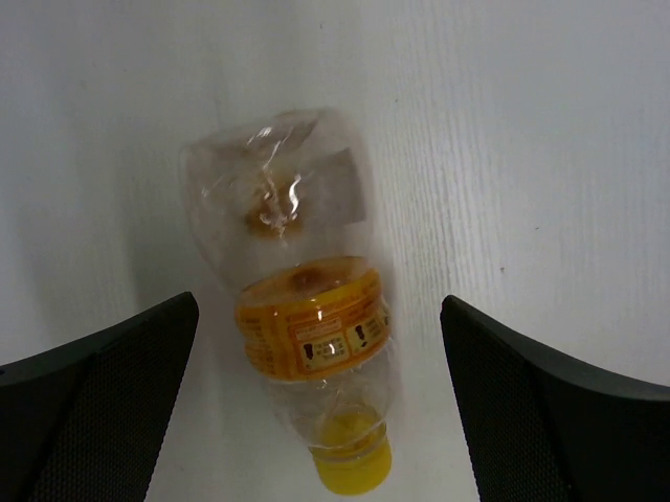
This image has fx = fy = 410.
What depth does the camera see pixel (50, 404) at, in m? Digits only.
0.07
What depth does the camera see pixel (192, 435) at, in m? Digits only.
0.19
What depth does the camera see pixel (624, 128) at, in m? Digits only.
0.18
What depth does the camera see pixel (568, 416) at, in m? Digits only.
0.07
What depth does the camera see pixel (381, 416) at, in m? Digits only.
0.18
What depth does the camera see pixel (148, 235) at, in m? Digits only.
0.18
